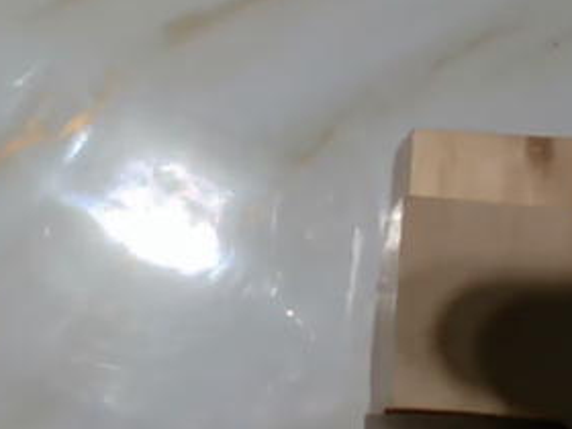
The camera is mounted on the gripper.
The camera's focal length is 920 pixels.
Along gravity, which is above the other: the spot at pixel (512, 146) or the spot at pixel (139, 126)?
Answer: spot at pixel (512, 146)
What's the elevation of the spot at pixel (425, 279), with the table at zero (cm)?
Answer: 10.1
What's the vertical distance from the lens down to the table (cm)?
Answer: 30.6
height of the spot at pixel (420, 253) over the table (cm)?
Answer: 10.1
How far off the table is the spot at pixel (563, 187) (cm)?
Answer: 4.9
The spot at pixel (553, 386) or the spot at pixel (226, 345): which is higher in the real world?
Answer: spot at pixel (553, 386)
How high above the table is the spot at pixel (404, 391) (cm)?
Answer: 10.3
